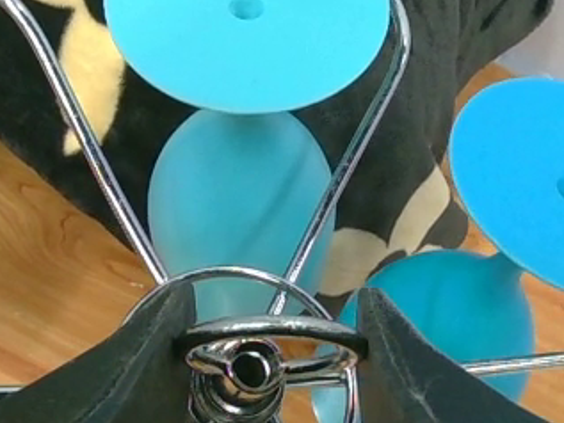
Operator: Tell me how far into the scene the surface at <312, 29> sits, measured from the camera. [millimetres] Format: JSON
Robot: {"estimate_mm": 184}
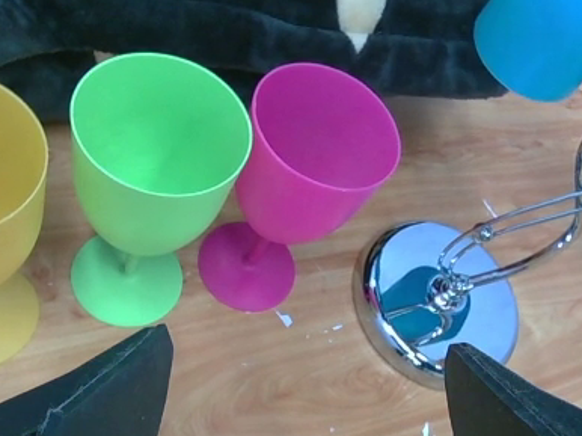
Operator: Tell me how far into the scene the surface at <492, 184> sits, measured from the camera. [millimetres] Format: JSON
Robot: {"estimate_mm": 590}
